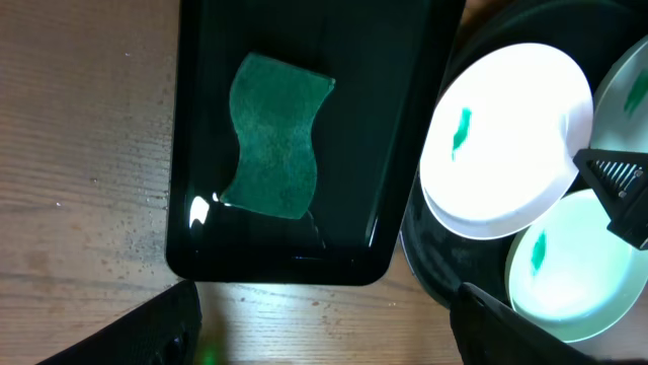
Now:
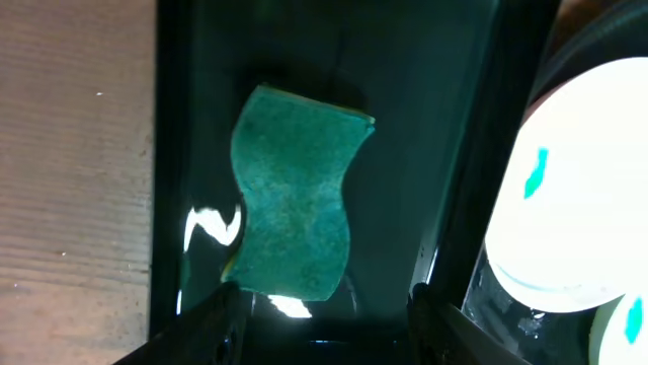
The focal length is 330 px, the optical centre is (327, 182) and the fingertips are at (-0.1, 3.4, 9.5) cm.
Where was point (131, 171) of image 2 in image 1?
[150, 116]
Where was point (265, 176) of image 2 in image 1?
[254, 120]
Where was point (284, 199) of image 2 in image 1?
[268, 137]
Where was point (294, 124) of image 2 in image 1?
[275, 81]
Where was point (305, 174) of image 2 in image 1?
[283, 118]
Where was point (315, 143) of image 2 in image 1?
[291, 96]
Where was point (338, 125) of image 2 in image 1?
[308, 83]
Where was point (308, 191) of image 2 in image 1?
[285, 131]
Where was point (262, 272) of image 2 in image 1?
[251, 194]
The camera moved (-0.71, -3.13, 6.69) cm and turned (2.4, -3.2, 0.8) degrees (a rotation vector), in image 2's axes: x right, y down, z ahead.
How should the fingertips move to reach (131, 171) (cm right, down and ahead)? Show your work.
In image 1: (150, 116)
Lens distortion: small
Corrected for the turn = (150, 116) rotated by (-2.4, 3.2, -0.8) degrees = (173, 134)
Shift in x = 173 - 131 = 42 px
Pixels from centre = 173 - 327 = -154 px
Depth = (focal length * move right - pixels from centre * move ahead) / shift = (330 * (-0.71) - (-154) * 6.69) / 42 = (-234.3 - (-1030.26)) / 42 = 795.96 / 42 = 19.0 cm
Right of the camera = (x - centre x) * depth / focal length = (131 - 327) * 19.0 / 330 = -11.3 cm
Down from the camera = (y - centre y) * depth / focal length = (171 - 182) * 19.0 / 330 = -0.6 cm
From the fingertips = (right, down, depth) - fingertips = (-11.3, -0.6, 19.0) - (-0.1, 3.4, 9.5) = (-11.2, -4.0, 9.5) cm
Between the fingers? no
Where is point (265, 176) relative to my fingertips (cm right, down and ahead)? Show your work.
In image 1: (254, 120)
Lens distortion: small
Corrected for the turn = (254, 120) rotated by (-2.4, 3.2, -0.8) degrees = (273, 136)
Shift in y = 136 - 176 = -40 px
Pixels from centre = 136 - 182 = -46 px
Depth = (focal length * move down - pixels from centre * move ahead) / shift = (330 * (-3.13) - (-46) * 6.69) / (-40) = (-1032.9 - (-307.74)) / (-40) = -725.16 / (-40) = 18.1 cm
Right of the camera = (x - centre x) * depth / focal length = (265 - 327) * 18.1 / 330 = -3.4 cm
Down from the camera = (y - centre y) * depth / focal length = (176 - 182) * 18.1 / 330 = -0.3 cm
From the fingertips = (right, down, depth) - fingertips = (-3.4, -0.3, 18.1) - (-0.1, 3.4, 9.5) = (-3.3, -3.7, 8.6) cm
Between the fingers? no
